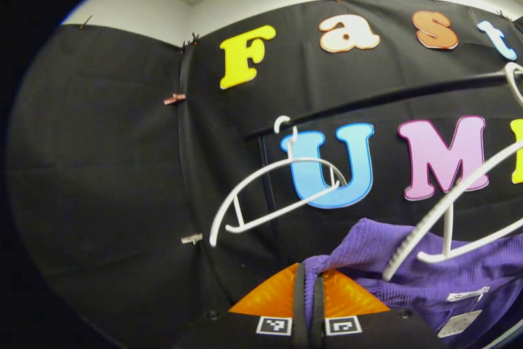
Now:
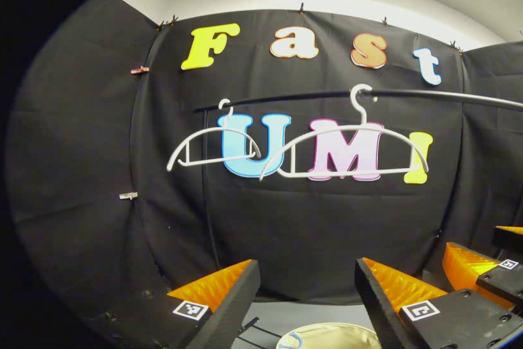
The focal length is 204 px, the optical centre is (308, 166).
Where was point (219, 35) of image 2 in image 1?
[253, 42]
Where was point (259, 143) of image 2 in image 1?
[339, 165]
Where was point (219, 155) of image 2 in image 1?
[292, 184]
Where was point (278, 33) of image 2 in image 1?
[322, 26]
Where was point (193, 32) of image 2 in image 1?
[222, 45]
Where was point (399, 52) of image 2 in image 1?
[465, 27]
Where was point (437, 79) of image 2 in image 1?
[512, 53]
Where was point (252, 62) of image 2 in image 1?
[304, 64]
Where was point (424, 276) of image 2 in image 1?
hidden
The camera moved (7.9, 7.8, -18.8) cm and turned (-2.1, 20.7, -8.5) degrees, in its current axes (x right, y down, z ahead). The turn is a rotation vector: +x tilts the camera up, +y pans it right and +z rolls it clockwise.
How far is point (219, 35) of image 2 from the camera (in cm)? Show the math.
Same point in image 1: (253, 42)
Lens distortion: too large to triangulate
Estimated depth ≈ 76.4 cm
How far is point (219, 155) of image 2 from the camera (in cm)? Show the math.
Same point in image 1: (292, 184)
Lens distortion: too large to triangulate
Estimated depth ≈ 86.6 cm
